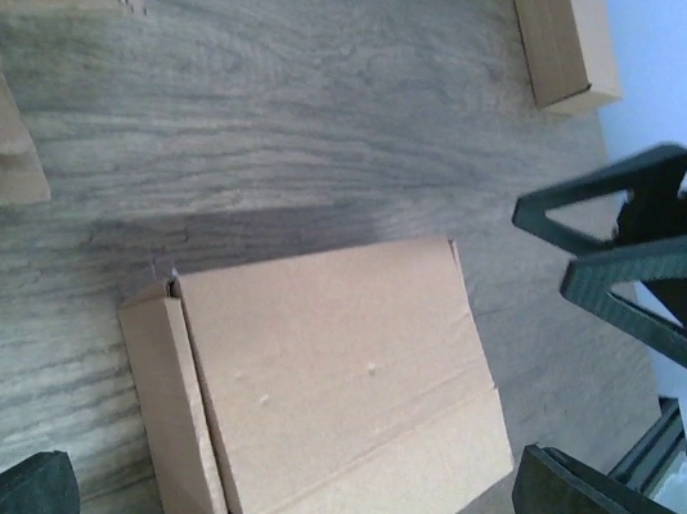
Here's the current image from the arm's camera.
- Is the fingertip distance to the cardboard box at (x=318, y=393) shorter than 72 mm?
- no
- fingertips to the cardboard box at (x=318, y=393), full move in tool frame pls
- 9 mm to the right, 50 mm down, 97 mm forward
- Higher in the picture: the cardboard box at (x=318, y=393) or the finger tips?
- the cardboard box at (x=318, y=393)
